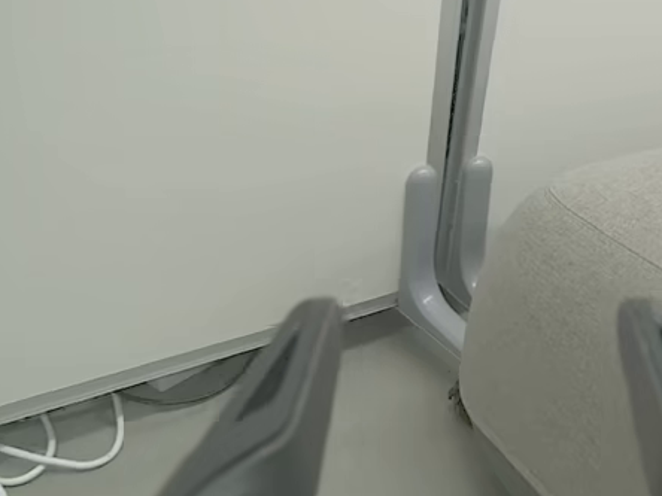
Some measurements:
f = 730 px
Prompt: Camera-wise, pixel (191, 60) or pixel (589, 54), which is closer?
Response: pixel (191, 60)

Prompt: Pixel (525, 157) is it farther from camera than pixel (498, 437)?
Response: yes

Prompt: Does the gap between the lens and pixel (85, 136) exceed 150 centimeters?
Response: no

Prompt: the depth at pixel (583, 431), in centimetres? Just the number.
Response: 48

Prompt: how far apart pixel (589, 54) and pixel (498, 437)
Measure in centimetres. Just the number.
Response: 50

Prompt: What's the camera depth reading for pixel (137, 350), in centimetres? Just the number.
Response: 75

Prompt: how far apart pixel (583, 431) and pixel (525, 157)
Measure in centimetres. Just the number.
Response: 47

